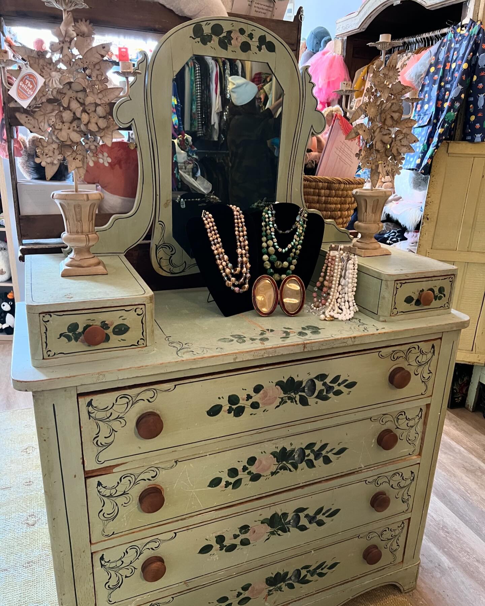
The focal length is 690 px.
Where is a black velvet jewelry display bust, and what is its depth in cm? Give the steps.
Position in the image: (230, 249)
Opposite edges: (212, 204), (236, 313)
Size in the image = sqrt((236 - 212)**2 + (313 - 204)**2) = 112 px
Real size ~ 27.3 cm
Depth = focal length * real size / size in the image = 690 * 27.3 / 112 = 168.2 cm
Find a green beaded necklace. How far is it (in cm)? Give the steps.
Position in the image: (276, 247)
Opposite edges: (272, 205), (277, 281)
Size in the image = sqrt((277 - 272)**2 + (281 - 205)**2) = 76 px
Real size ~ 19.4 cm
Depth = focal length * real size / size in the image = 690 * 19.4 / 76 = 176.1 cm
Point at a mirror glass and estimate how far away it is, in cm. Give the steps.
Position in the image: (223, 137)
Opposite edges: (188, 254), (237, 59)
Size in the image = sqrt((237 - 188)**2 + (254 - 59)**2) = 201 px
Real size ~ 51.9 cm
Depth = focal length * real size / size in the image = 690 * 51.9 / 201 = 178.2 cm
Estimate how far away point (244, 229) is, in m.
1.69
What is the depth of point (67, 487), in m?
1.46
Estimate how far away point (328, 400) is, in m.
1.69
